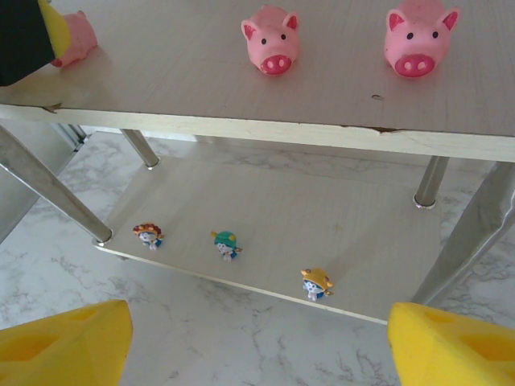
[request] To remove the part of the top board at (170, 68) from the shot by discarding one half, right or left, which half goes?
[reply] left
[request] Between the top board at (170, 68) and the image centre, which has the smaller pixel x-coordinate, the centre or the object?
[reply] the object
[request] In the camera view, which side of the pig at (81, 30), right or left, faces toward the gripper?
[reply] right
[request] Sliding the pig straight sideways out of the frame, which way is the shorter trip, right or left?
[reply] left
